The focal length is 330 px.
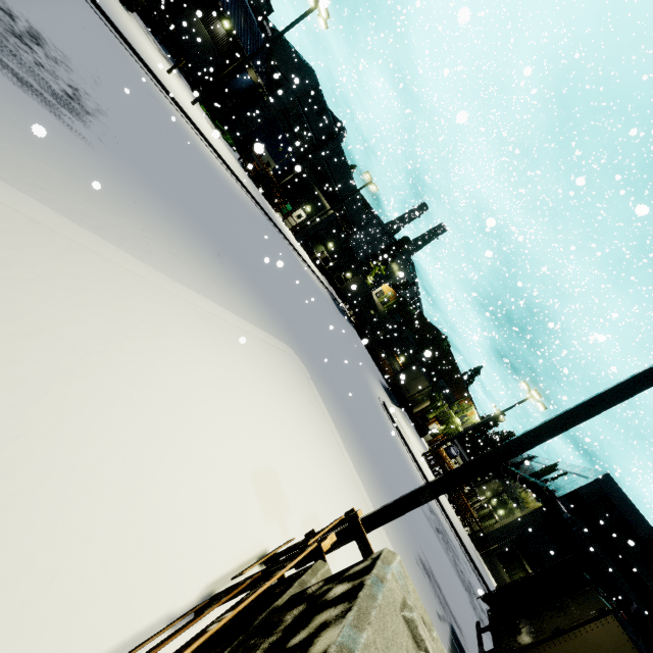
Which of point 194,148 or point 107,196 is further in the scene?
point 194,148

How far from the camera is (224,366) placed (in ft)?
18.3

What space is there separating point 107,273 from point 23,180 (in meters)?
1.61

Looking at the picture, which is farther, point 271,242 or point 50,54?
point 271,242

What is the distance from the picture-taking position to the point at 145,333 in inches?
165

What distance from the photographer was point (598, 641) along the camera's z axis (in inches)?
268

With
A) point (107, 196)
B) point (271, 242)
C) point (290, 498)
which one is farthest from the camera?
point (271, 242)

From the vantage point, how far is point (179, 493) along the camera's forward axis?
128 inches

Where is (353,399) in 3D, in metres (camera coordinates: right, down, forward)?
(1.30, 3.49, 15.64)

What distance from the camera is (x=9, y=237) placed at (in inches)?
125

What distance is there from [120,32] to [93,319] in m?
17.2

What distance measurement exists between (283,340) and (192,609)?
8205mm

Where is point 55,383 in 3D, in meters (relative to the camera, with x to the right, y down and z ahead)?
(-2.29, 0.48, 2.76)

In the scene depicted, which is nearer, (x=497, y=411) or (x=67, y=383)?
(x=67, y=383)

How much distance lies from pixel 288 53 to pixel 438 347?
128 ft

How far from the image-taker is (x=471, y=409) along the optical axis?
43.2 m

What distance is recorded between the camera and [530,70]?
122 inches

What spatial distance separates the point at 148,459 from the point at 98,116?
26.9 ft

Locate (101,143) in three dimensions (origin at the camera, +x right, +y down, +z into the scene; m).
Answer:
(-4.68, -3.81, 6.80)

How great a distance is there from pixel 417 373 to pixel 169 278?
29186mm

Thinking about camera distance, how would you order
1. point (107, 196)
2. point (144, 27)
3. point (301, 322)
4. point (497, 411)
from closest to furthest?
point (107, 196) < point (301, 322) < point (144, 27) < point (497, 411)

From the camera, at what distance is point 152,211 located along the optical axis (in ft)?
23.5

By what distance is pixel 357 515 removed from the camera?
11.8 feet
